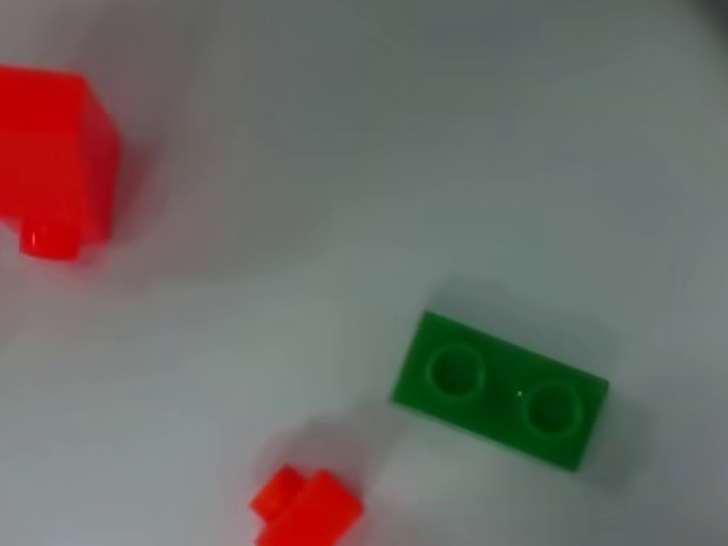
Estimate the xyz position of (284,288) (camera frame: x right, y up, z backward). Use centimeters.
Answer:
(-1.3, -0.3, -19.6)

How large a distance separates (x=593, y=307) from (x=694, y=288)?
0.056ft

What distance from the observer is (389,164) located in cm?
20.0

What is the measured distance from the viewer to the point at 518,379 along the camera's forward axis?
189 millimetres

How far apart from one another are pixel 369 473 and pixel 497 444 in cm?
2.1

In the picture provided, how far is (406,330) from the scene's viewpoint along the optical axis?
0.641 feet

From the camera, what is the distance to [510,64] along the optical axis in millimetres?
203

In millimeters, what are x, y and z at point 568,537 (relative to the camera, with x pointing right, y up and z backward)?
(34, -43, -192)

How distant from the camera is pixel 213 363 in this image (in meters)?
0.193

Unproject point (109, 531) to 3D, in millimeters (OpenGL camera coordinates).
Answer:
(-42, -42, -188)

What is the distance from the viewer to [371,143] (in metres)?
0.200

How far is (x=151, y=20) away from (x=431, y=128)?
0.051 m

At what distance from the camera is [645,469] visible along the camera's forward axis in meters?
0.194

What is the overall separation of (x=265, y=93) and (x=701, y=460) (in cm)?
9.5

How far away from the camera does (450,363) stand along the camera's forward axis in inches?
7.40

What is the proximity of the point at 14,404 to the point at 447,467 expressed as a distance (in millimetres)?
72

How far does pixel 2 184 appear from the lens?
175mm

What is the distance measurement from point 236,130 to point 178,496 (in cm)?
6.2
